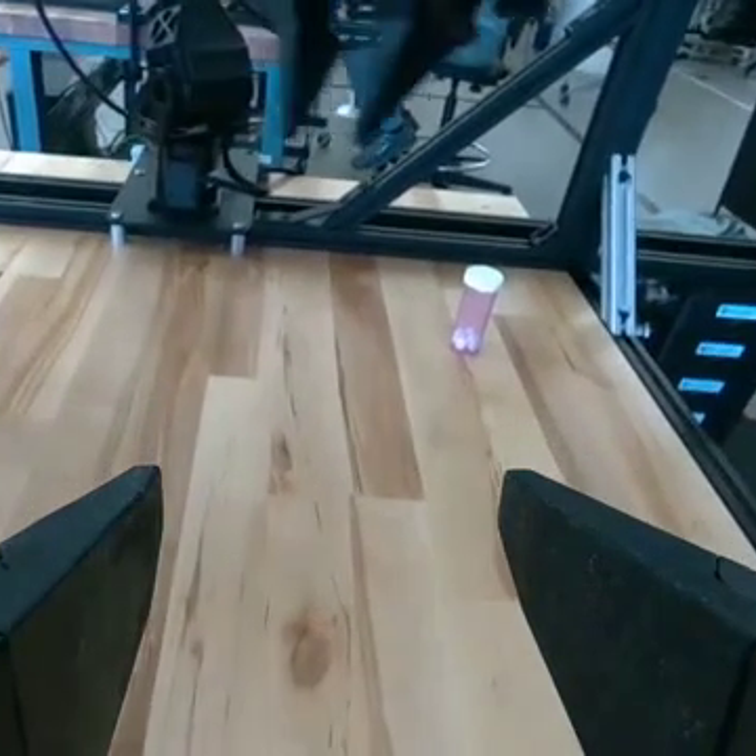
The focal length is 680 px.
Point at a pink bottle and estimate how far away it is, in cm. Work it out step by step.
Position in the image: (481, 280)
Edges: (468, 354), (486, 267)
Apparent size = sqrt((486 - 468)^2 + (354 - 267)^2) = 89 px
Physical size: about 6.6 cm
Depth = focal length * physical size / apparent size = 680 * 6.6 / 89 = 50.4 cm
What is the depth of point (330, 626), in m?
0.315
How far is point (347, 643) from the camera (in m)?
0.308
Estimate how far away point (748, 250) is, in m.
0.660
